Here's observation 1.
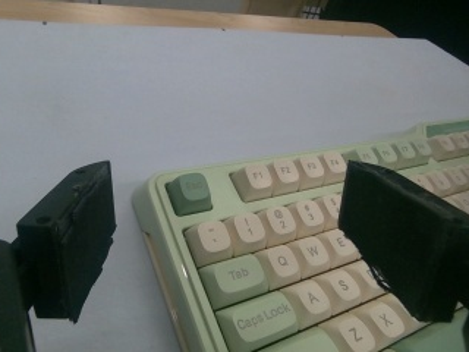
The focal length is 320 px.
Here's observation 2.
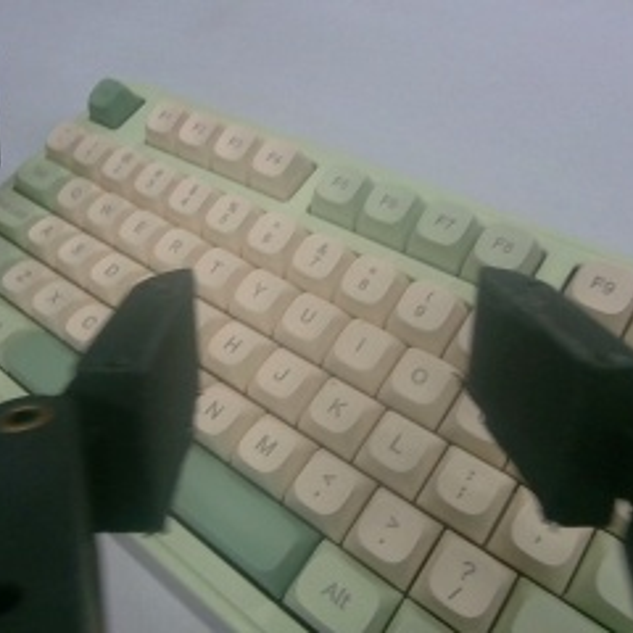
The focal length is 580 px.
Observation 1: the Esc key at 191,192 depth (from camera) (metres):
0.15
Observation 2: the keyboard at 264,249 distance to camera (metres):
0.18
